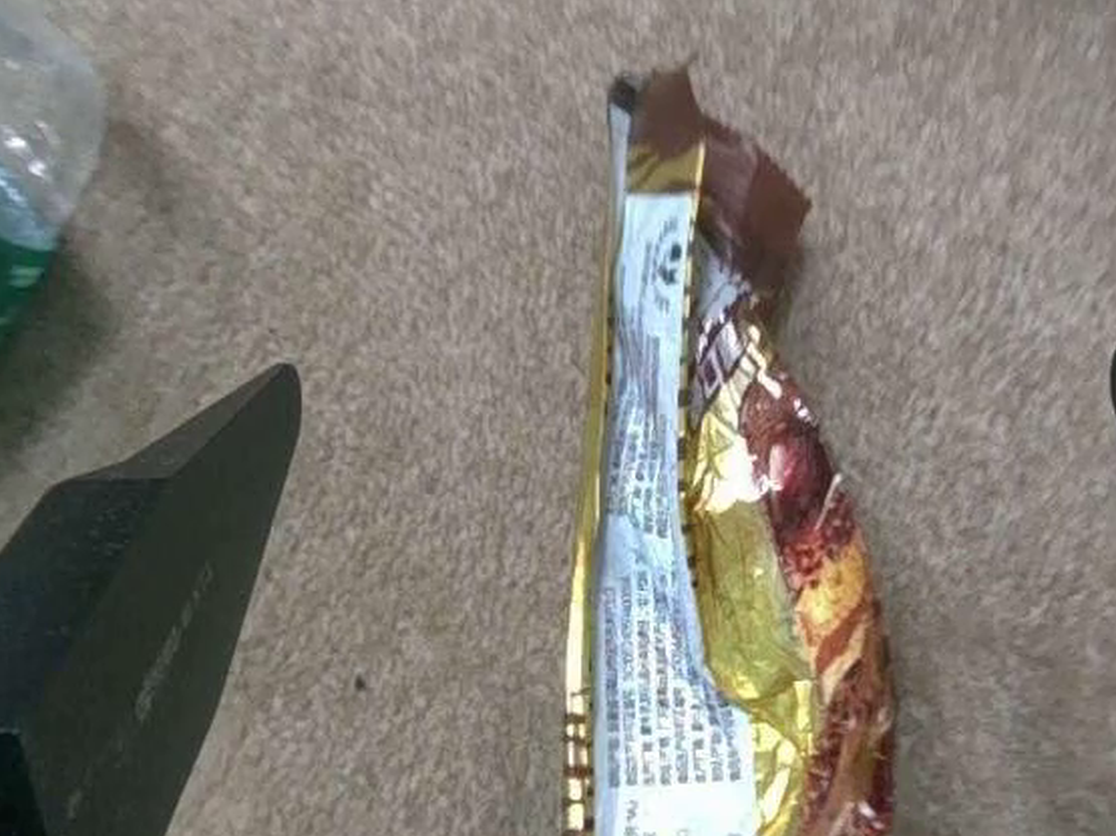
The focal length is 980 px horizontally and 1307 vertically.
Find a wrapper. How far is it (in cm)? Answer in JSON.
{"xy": [722, 609], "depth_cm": 19.5}
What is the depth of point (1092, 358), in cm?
21.4
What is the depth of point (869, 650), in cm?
18.0
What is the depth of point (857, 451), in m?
0.22
